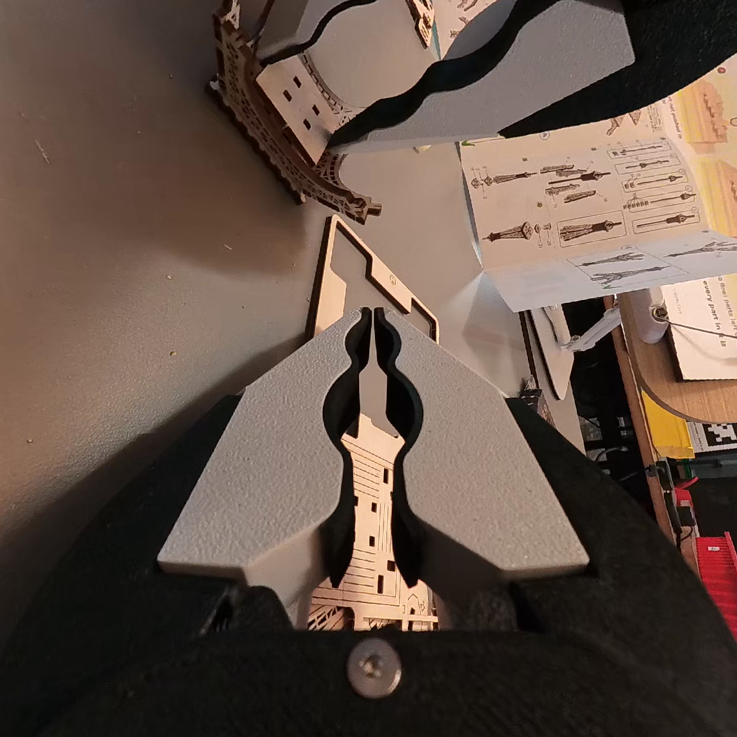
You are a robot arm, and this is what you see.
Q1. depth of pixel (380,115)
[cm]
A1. ~15.2 cm

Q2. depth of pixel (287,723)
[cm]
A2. ~4.7 cm

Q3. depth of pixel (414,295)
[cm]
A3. ~23.4 cm

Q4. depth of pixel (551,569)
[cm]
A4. ~6.5 cm

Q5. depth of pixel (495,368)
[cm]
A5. ~31.9 cm

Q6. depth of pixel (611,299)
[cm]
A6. ~140.1 cm

